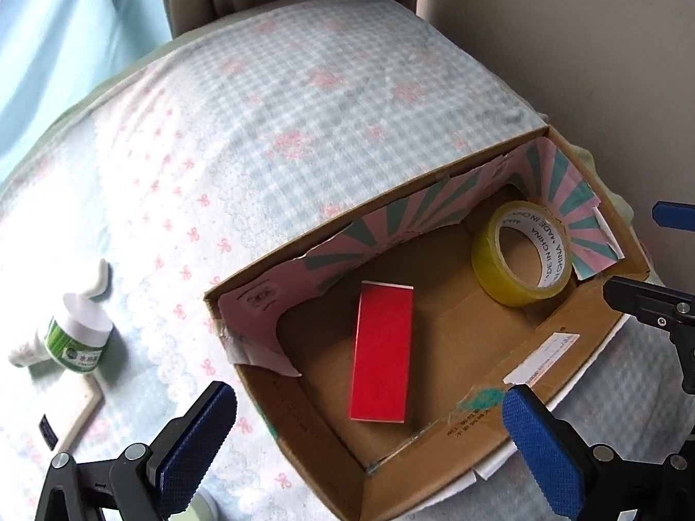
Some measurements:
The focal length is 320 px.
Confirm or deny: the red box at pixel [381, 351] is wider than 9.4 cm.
nope

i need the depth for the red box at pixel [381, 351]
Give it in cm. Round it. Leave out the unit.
23

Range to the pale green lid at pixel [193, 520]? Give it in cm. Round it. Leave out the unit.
19

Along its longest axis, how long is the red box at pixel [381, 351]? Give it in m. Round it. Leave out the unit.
0.10

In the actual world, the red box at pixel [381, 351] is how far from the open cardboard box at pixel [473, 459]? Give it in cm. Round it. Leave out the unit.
10

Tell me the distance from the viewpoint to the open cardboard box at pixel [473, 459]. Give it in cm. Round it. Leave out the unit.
16

